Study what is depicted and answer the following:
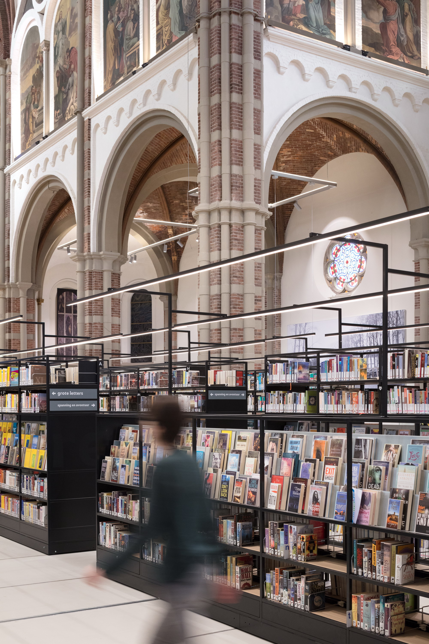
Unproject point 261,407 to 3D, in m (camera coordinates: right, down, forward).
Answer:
(0.81, 1.46, 11.60)

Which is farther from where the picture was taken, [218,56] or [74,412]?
[218,56]

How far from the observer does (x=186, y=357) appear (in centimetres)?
2184

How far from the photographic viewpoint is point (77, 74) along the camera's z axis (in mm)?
15547

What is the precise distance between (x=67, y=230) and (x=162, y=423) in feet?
63.3

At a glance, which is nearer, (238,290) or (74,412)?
(74,412)

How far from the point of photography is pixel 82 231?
15188mm

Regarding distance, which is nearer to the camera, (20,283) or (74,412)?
(74,412)

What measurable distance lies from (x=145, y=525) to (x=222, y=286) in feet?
26.5

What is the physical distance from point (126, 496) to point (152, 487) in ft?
10.3

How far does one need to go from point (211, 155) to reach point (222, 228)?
49.4 inches

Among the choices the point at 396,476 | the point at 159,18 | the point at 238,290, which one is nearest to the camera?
the point at 396,476

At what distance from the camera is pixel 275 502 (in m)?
4.23

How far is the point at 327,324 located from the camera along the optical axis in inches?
681

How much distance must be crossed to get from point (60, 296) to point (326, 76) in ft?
52.8

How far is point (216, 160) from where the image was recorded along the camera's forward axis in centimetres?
1088

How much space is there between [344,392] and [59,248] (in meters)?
12.8

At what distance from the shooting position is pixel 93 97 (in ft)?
49.2

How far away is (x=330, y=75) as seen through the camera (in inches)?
481

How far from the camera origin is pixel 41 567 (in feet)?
20.7

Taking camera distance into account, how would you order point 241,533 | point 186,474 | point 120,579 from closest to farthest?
point 186,474 → point 241,533 → point 120,579

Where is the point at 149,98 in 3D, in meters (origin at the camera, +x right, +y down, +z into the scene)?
(-1.25, -4.31, 13.07)

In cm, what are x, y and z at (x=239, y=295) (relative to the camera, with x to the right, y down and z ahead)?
(39, -42, 1073)
